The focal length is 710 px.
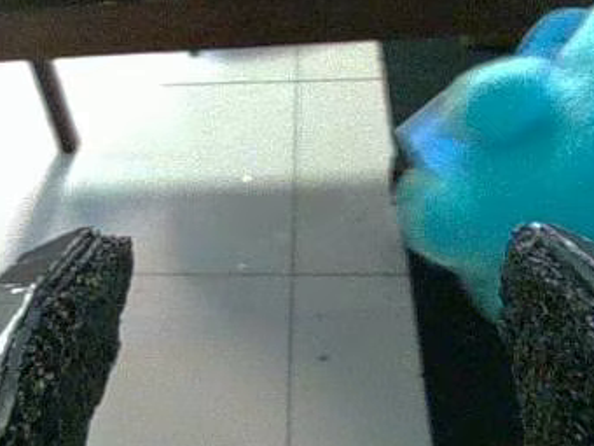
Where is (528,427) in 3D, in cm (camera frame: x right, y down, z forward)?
(3.1, 2.7, 10.1)

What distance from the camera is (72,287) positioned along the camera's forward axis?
0.293ft

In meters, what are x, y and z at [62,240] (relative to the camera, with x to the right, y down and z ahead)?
(-0.033, 0.002, 0.098)

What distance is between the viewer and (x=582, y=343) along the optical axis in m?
0.087

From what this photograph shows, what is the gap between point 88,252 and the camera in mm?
97

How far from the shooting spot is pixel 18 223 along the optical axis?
4.395 ft

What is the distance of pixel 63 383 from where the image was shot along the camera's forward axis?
8.3 centimetres

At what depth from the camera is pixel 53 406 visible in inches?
3.13

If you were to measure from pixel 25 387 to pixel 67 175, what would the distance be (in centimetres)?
145.2

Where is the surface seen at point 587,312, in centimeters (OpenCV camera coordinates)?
(3.4, 1.0, 8.7)

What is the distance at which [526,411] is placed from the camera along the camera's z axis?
10.2 centimetres

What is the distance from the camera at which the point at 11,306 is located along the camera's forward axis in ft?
0.262

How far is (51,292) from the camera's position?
0.084 metres
